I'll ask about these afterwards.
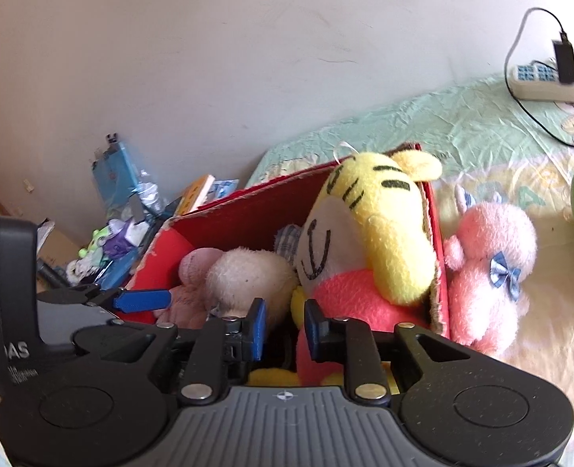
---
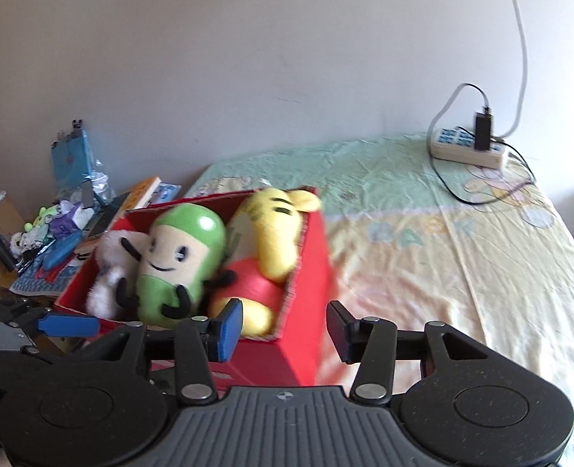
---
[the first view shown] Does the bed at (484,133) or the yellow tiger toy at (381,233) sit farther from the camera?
bed

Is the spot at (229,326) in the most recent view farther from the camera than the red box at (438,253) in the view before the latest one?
Nope.

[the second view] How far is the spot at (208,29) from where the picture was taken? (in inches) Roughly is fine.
22

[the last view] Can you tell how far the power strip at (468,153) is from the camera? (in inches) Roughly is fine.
19

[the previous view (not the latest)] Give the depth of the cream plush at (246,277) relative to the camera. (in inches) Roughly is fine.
9

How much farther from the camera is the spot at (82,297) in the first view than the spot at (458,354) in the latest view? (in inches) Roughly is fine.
4

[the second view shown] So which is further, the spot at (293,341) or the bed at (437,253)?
bed at (437,253)

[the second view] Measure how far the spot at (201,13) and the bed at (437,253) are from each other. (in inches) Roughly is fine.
27

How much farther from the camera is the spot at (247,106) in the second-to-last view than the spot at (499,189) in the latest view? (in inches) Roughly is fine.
9

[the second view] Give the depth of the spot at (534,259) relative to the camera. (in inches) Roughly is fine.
12

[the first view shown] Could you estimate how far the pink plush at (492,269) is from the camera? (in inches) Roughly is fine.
7

